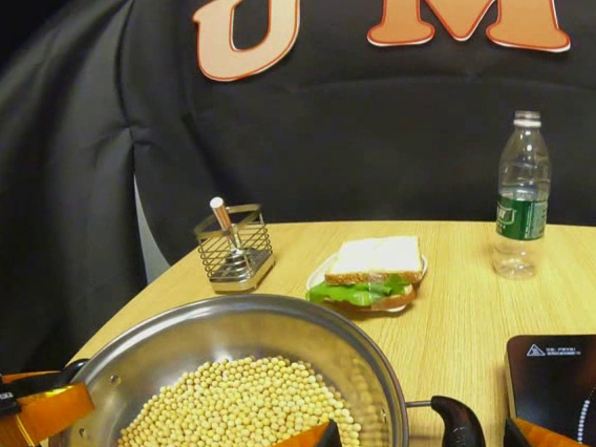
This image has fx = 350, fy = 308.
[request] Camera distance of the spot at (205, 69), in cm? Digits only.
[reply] 59.6
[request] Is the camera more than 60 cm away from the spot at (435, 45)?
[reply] Nope
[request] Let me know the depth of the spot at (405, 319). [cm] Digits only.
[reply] 31.8
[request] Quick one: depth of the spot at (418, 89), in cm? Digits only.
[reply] 49.3
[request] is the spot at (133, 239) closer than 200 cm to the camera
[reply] Yep
